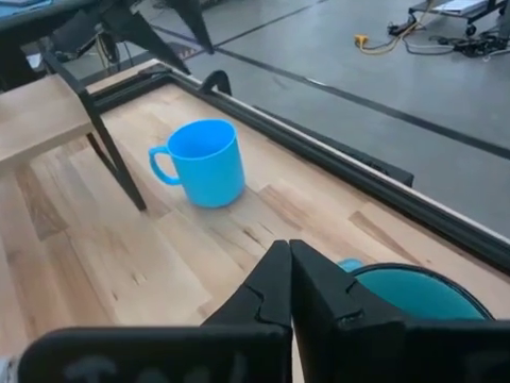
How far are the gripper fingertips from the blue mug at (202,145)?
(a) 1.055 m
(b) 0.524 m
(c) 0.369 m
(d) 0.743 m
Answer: (c)
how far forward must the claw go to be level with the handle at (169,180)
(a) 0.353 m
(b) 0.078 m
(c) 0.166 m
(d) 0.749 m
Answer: (a)
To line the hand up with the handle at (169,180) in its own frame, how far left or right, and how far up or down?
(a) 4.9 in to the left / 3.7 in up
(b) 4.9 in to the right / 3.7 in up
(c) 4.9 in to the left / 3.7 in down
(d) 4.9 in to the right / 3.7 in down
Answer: (c)
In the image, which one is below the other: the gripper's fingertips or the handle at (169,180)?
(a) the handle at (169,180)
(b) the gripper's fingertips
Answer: (b)
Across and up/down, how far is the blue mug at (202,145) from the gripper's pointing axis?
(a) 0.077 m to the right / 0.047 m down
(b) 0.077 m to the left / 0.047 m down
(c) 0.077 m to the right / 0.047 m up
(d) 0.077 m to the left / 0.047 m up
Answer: (b)
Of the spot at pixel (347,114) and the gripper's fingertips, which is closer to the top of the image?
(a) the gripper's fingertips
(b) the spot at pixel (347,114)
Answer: (b)
